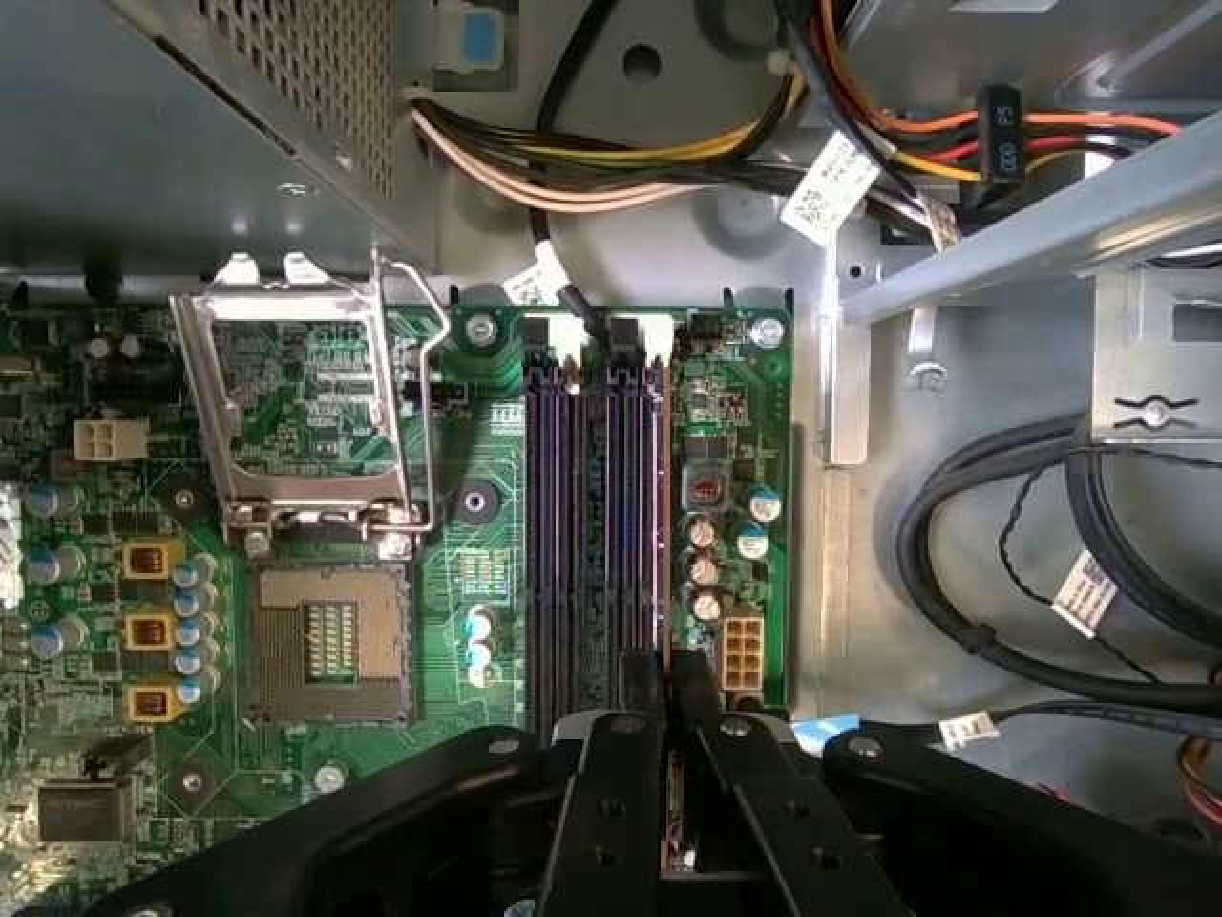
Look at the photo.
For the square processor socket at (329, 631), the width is 41 millimeters.
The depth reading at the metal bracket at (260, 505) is 186 millimeters.
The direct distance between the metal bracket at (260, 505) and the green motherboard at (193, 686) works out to 50 millimeters.
